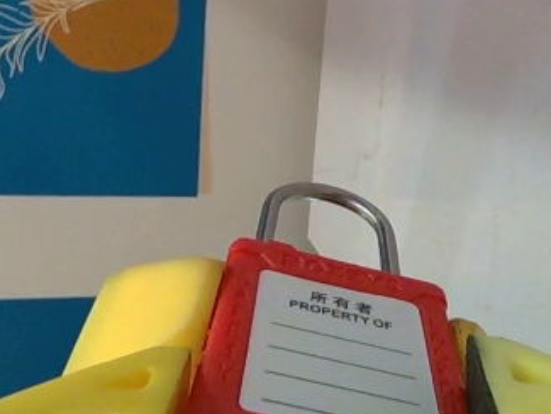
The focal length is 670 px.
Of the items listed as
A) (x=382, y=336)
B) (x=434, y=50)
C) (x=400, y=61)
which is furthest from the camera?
(x=400, y=61)

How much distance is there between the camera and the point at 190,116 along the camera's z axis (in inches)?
30.50

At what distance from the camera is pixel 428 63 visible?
46.0 centimetres

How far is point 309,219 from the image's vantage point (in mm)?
793

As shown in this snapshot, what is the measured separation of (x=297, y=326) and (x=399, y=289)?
20mm

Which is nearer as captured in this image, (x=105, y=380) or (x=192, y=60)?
(x=105, y=380)

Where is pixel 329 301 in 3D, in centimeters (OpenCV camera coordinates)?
(0.8, 1.4, 10.1)

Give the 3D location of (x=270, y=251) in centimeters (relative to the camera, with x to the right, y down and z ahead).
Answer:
(-0.1, 0.7, 10.9)

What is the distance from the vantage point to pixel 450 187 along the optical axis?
43.0cm

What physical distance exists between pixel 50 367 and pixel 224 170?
313 millimetres

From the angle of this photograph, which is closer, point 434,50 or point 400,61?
point 434,50

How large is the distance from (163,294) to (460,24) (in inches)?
13.82

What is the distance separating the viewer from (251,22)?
0.756 m

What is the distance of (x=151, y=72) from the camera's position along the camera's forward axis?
29.67 inches

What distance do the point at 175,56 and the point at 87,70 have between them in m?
0.098

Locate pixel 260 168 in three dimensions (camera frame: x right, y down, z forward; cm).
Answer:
(-1.7, -4.7, 80.6)

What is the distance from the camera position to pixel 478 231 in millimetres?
392

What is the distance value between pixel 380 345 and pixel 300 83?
2.332 feet

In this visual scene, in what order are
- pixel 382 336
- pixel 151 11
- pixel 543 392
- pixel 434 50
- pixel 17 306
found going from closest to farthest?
1. pixel 543 392
2. pixel 382 336
3. pixel 434 50
4. pixel 151 11
5. pixel 17 306

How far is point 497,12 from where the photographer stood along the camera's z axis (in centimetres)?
36.4

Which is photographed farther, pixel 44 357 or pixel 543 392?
pixel 44 357

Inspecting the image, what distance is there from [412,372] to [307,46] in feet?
2.347

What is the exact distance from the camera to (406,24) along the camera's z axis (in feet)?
1.633
